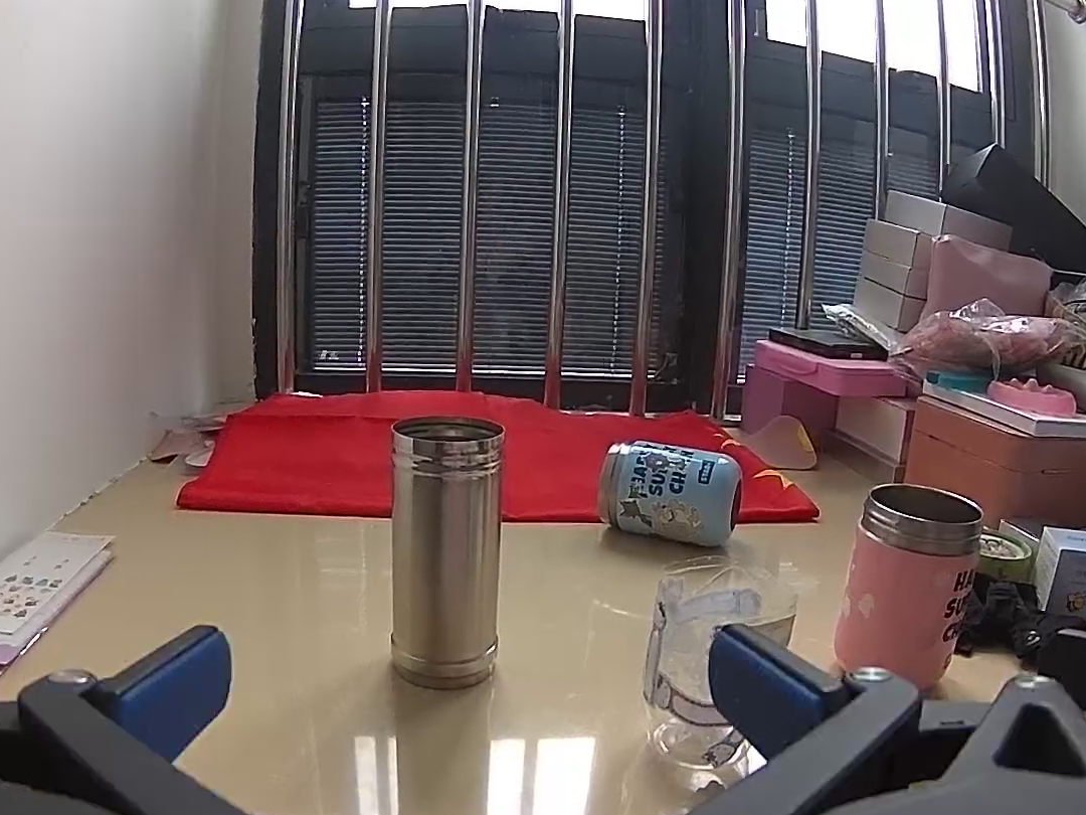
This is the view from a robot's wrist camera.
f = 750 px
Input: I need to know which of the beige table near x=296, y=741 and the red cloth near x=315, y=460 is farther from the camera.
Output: red cloth
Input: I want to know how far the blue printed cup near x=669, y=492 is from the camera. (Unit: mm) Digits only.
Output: 619
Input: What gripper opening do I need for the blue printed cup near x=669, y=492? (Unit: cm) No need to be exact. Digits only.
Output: 8
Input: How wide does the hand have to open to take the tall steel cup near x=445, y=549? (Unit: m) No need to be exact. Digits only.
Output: 0.06
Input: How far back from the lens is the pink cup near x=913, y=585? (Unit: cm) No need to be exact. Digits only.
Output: 37
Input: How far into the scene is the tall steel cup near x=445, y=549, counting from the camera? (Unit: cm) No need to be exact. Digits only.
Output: 41
